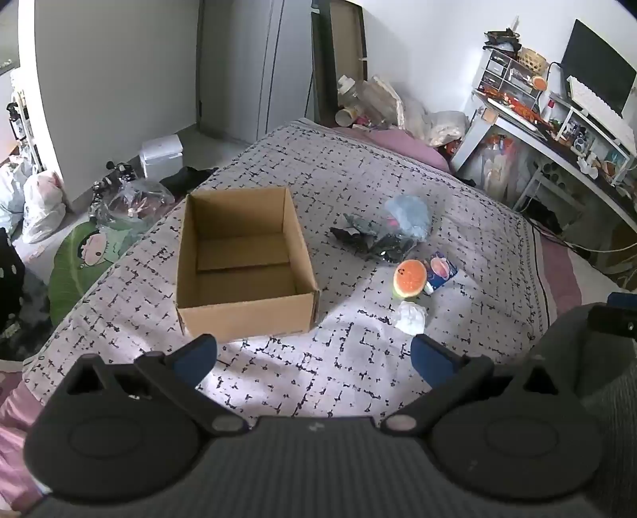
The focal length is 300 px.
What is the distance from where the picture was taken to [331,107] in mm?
882

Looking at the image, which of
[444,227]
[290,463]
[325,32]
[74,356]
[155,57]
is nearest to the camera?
[290,463]

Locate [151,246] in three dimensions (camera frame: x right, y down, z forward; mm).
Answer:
(-266, -33, 432)

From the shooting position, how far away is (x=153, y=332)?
349 millimetres

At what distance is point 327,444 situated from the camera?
0.053 meters

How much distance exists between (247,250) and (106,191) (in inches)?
39.95

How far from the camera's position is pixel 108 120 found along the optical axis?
98.8 cm

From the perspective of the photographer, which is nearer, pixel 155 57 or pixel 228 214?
pixel 228 214

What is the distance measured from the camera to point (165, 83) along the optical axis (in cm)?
118.2

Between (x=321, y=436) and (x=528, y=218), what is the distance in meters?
0.889

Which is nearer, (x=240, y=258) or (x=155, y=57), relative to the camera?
(x=240, y=258)

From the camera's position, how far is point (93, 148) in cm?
98.8

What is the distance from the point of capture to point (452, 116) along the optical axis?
86.7 centimetres

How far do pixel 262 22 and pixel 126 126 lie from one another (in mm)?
821

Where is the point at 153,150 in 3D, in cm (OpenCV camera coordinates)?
(-77.2, -55.4, 118.6)

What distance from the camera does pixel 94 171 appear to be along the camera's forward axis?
105.1 cm

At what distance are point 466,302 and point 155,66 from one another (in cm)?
159.0

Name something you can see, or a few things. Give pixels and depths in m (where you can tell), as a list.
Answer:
- blue tissue pack (441,271): 0.453 m
- empty cardboard box (243,263): 0.442 m
- white crumpled wad (410,317): 0.385 m
- bed (358,179): 0.640 m
- cluttered desk (557,132)
- dark plastic bag (370,237): 0.517 m
